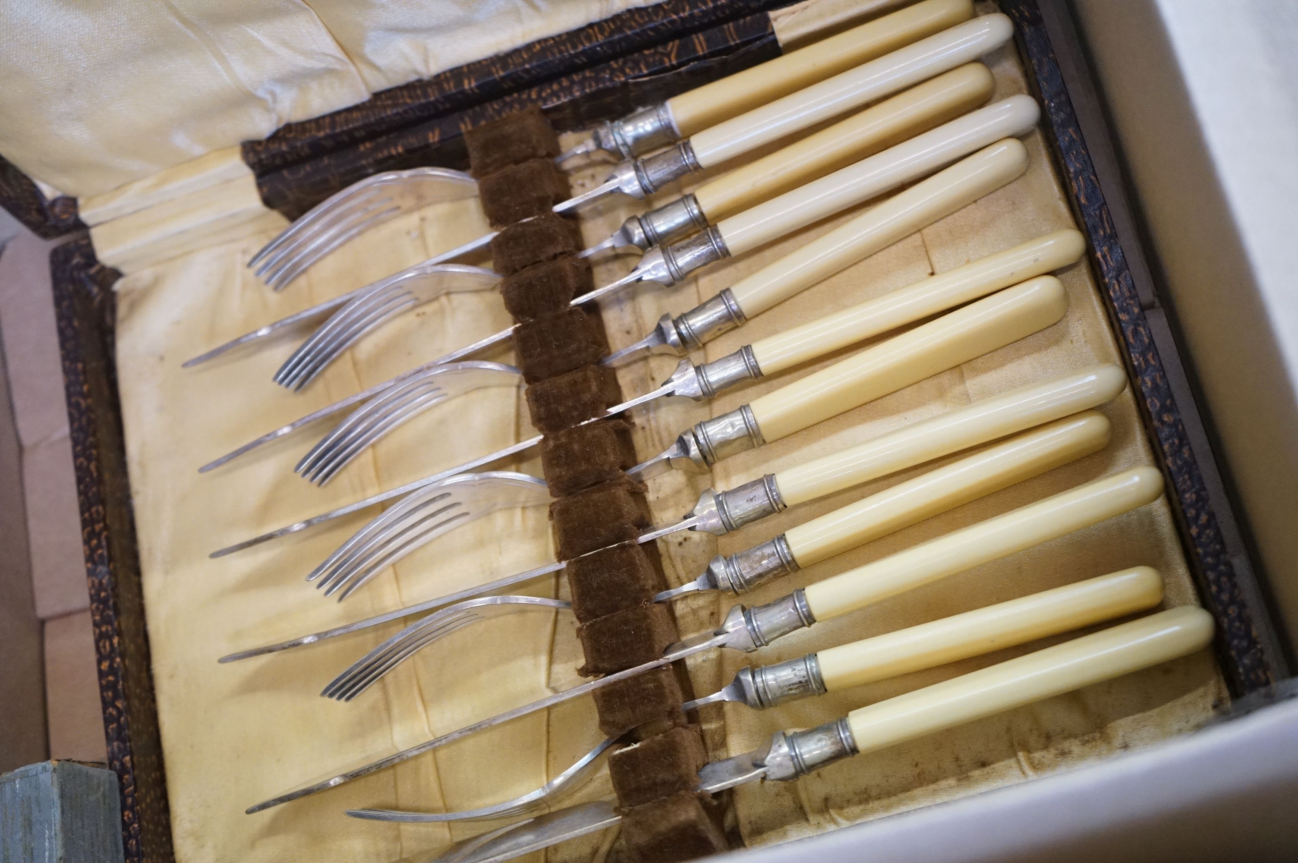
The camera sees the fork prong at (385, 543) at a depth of 301 millimetres.
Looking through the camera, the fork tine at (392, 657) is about 292 millimetres away.
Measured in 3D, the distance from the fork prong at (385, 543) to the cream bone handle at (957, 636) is 128 millimetres.
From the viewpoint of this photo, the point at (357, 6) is 302 millimetres away.
